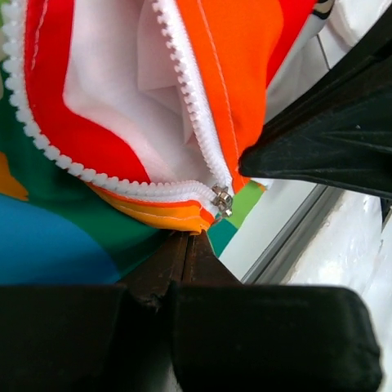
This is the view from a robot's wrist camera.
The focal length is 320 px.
* **the metal zipper slider near 223,200 depth (from camera):** 14 cm.
* **pixel 137,139 depth (from camera):** 12 cm.
* **the white zipper teeth near 178,57 depth (from camera):** 10 cm.
